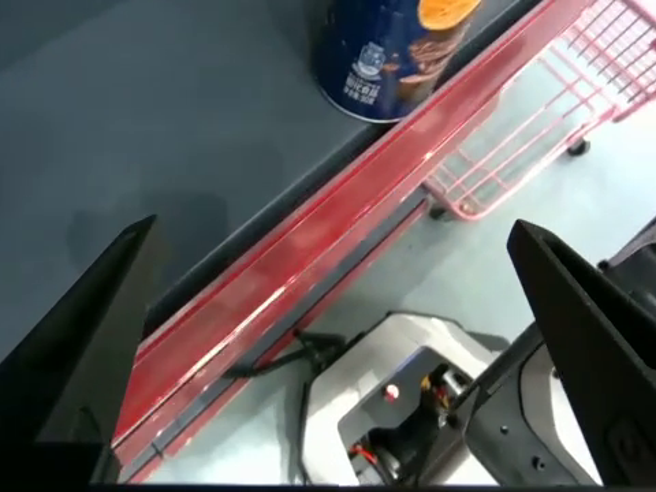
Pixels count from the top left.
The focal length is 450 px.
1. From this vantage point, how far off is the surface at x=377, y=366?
Approximately 37.8 in.
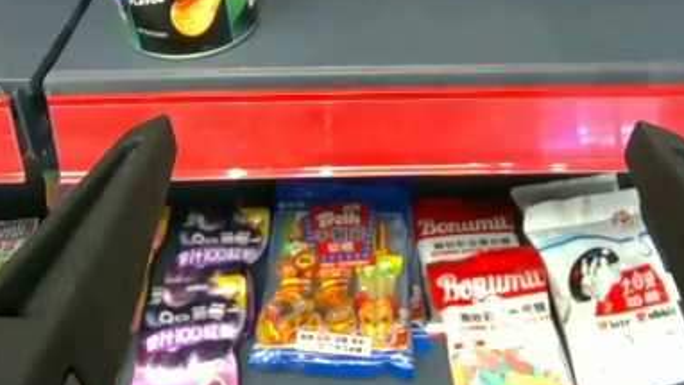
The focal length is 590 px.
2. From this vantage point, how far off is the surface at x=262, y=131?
Approximately 10.3 in.
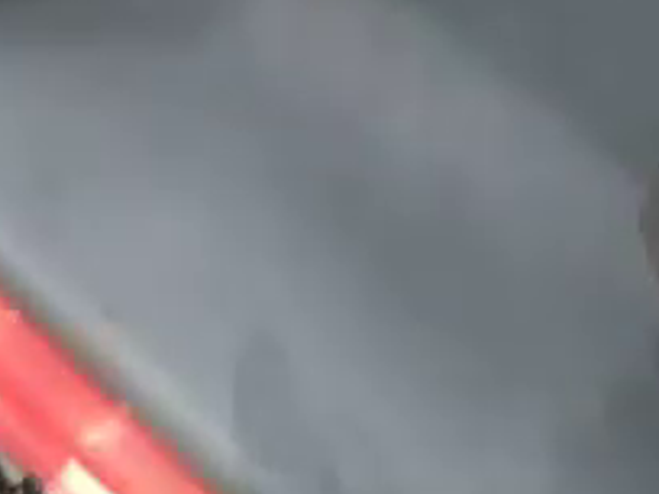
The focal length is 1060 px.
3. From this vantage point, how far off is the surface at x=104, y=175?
Approximately 11.2 in.
